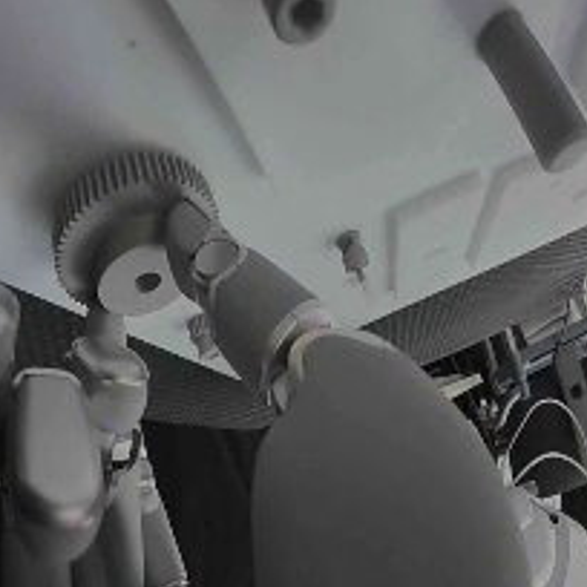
Q: Please tell me the depth of the gear at (125, 225) as seen from the camera. Measure in cm. A rough figure will do.
A: 12cm.
Q: What depth would a depth sensor at the camera report for the spot at (510, 199) in cm? A rough figure will do.
A: 22cm.
Q: How far does the spot at (61, 139) lie from the point of view of this shot in cm? A rough figure will do.
A: 10cm.
Q: How far does the spot at (510, 375) lie from the point of view of this shot in cm? A rough figure will do.
A: 125cm.
Q: what depth is the spot at (363, 15) at
Measure in cm. A rough figure will do.
A: 9cm.
Q: Tell me the distance from the viewpoint to the spot at (133, 47). Measure in cm. A rough figure will do.
A: 9cm.
Q: Find the distance between the spot at (418, 263) and the camera. Measure in cm. A rough figure will do.
A: 26cm.
